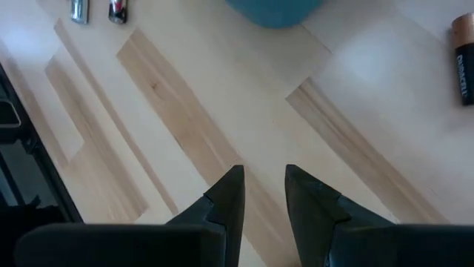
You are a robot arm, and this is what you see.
If the silver-and-black battery at (121, 19) were mistakenly moved to exactly where the dark duracell battery at (460, 33) is, would it shift to the right or left?
=> Right
If the centre marker had to be moved to sit on the silver-and-black battery at (121, 19), should the marker go left or right?
=> Left
